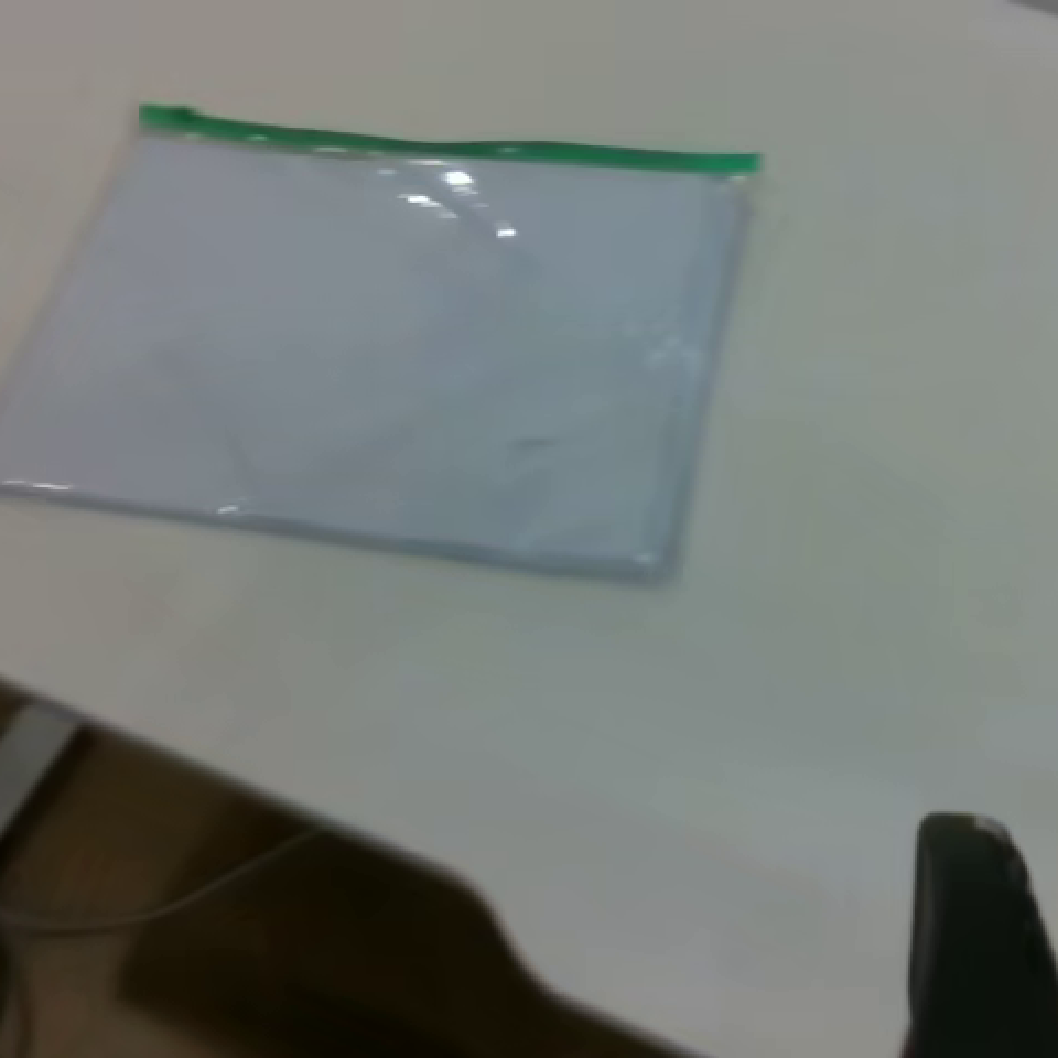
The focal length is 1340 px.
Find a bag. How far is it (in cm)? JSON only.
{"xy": [397, 331], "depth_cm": 62.2}
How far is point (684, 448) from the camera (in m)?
0.60
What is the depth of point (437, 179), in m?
0.67
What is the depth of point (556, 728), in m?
0.53
